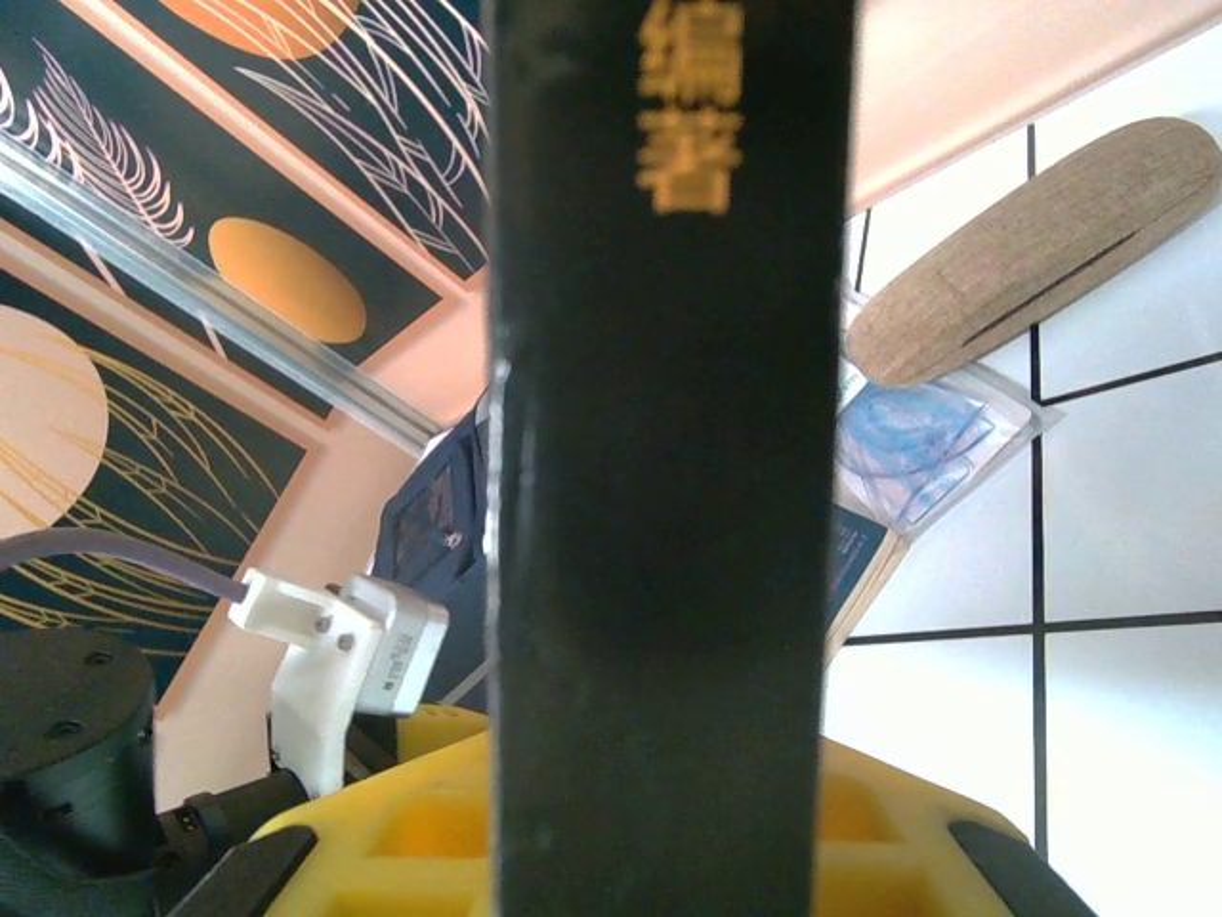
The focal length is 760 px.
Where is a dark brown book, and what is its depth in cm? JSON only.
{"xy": [659, 480], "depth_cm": 4.3}
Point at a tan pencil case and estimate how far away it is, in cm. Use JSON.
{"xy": [1041, 237], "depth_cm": 30.9}
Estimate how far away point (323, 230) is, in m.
0.715
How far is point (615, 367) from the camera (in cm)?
4.2
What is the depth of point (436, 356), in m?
0.825
